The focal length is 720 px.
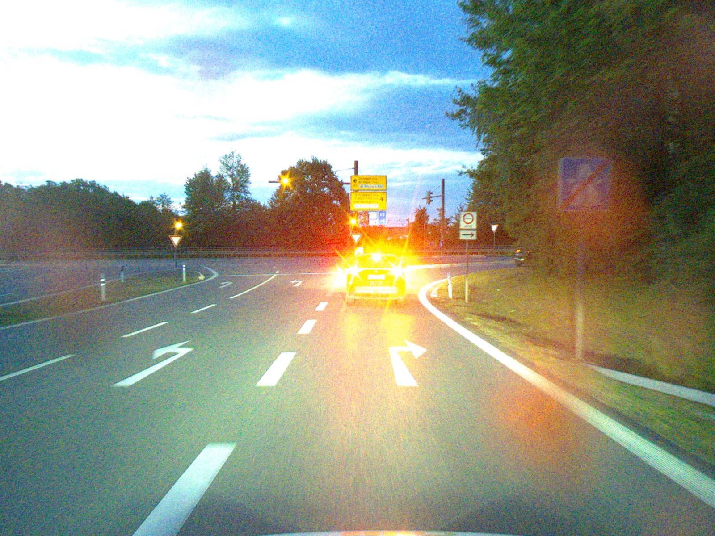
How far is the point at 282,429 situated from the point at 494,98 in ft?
48.5

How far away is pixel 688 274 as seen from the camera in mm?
12235

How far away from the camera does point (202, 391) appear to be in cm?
878

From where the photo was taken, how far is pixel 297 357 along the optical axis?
38.0ft

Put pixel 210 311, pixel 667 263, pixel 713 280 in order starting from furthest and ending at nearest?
pixel 210 311 > pixel 667 263 > pixel 713 280

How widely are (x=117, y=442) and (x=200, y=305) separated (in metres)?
18.1

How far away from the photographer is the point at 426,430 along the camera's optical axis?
673 centimetres

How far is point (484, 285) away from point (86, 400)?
1099 inches

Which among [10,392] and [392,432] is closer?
[392,432]

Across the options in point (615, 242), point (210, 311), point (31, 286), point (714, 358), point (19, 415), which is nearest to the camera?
point (19, 415)

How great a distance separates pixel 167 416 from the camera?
7.46 metres

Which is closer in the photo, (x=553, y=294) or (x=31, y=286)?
(x=553, y=294)

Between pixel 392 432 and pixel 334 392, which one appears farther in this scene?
pixel 334 392

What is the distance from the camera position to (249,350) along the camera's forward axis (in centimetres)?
1261

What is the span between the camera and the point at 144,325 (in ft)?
59.0

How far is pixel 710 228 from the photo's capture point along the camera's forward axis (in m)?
12.4

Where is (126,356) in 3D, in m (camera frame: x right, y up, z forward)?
(-3.88, -1.42, 12.16)

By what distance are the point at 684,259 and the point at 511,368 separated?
179 inches

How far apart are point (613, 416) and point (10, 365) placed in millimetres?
9083

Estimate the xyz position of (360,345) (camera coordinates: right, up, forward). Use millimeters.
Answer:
(59, -1365, 13324)

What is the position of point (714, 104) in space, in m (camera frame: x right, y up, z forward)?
(7.43, 3.25, 14.98)

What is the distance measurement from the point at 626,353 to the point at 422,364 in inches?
196

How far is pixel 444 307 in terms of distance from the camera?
22.8 metres
